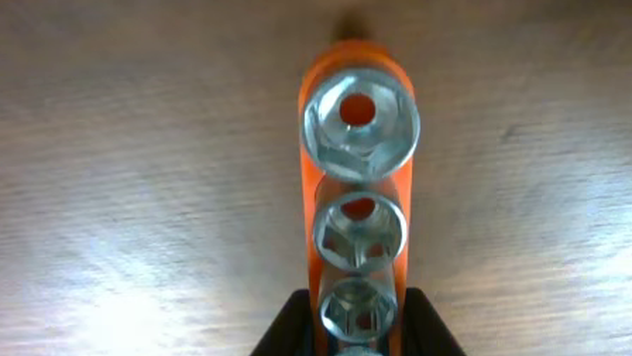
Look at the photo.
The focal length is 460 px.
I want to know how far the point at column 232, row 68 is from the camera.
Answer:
8.7 centimetres
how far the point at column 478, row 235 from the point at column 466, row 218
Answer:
0.5 centimetres
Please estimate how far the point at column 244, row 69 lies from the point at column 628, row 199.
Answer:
8.4 centimetres
